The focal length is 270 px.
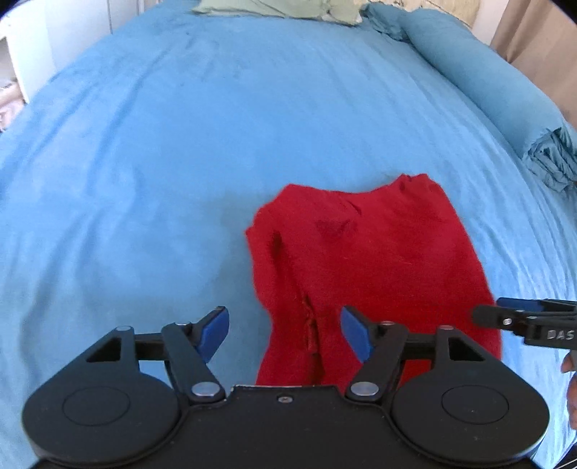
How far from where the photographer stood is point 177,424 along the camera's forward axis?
0.155ft

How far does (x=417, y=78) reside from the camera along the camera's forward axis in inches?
21.73

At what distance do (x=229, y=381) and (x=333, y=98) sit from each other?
43.8 cm

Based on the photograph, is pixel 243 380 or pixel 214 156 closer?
pixel 243 380

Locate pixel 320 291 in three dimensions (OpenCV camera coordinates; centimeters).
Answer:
(2.4, 3.0, 18.6)

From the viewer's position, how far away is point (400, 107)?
0.43m

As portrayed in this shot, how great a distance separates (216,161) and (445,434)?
0.30 metres

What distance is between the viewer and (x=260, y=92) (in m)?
0.38

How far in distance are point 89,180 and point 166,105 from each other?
170 mm

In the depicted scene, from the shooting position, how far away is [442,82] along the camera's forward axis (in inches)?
22.92

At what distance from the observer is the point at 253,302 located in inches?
8.25

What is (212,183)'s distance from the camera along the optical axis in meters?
0.27

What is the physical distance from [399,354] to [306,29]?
3.084 ft

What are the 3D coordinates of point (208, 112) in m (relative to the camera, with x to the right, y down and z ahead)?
(-0.109, -0.193, 0.333)

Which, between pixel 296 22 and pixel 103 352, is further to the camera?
pixel 296 22

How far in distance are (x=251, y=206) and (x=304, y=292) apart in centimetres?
11.1

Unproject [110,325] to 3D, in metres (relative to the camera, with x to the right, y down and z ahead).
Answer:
(-0.143, 0.062, 0.178)

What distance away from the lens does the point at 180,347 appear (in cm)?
8.1

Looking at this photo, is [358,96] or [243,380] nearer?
[243,380]

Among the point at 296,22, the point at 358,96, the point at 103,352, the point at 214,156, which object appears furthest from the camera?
the point at 296,22

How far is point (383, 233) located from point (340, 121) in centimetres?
22.7

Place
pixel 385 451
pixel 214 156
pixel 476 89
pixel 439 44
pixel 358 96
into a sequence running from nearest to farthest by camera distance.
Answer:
pixel 385 451
pixel 214 156
pixel 358 96
pixel 476 89
pixel 439 44

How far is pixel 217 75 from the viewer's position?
1.307 ft
